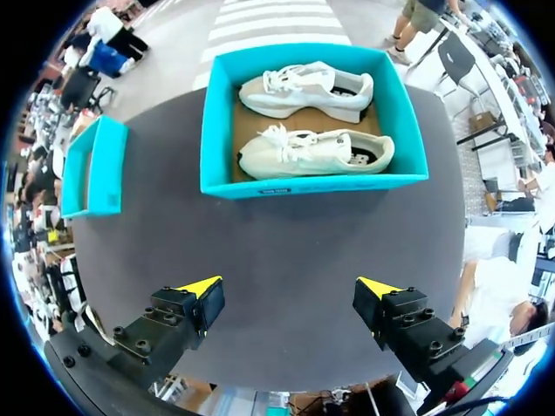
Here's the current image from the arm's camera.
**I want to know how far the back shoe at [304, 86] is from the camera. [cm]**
~28.0 cm

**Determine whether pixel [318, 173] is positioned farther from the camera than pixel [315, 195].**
No

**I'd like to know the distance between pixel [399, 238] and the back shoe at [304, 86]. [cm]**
~38.9 cm

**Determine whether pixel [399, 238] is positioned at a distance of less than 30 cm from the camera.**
No

